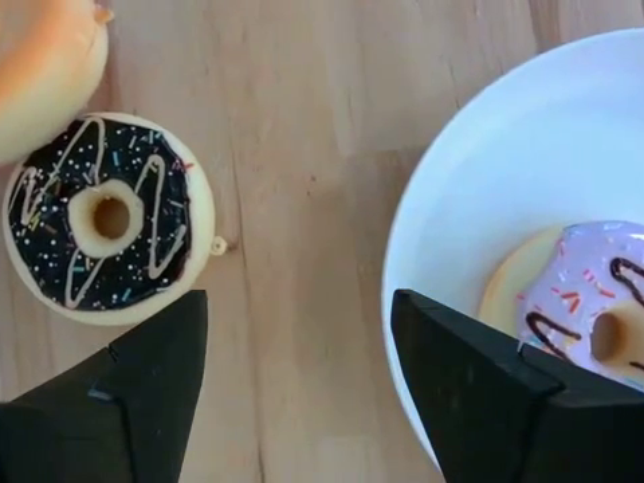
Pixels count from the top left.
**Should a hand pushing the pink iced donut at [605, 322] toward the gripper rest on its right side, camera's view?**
Yes

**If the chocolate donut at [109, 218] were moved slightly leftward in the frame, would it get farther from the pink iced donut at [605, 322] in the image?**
Yes

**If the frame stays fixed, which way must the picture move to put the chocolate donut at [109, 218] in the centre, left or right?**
Right

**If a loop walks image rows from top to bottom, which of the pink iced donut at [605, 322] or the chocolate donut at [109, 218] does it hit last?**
The pink iced donut

